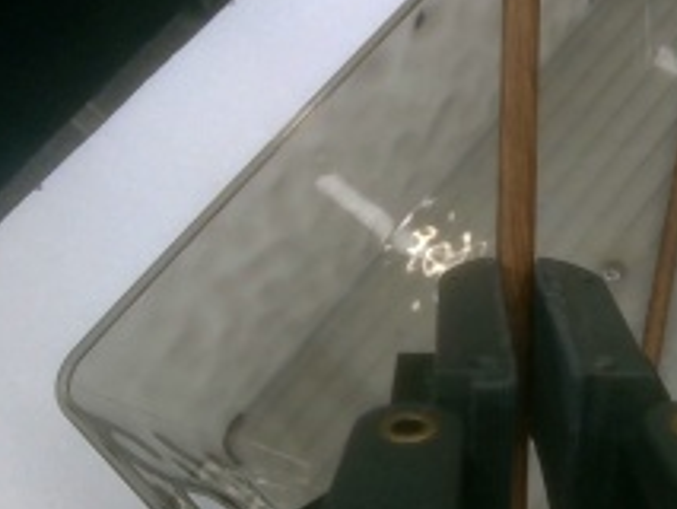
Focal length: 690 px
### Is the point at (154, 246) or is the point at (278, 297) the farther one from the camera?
Between the point at (154, 246) and the point at (278, 297), the more distant from the lens is the point at (154, 246).

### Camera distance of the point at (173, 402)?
Relative to the camera, the point at (173, 402) sits at a depth of 21.9 cm.

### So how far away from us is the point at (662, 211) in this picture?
From the lens, the point at (662, 211) is about 21.9 cm away.

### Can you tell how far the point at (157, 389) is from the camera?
The distance from the camera to the point at (157, 389) is 21.2 cm.

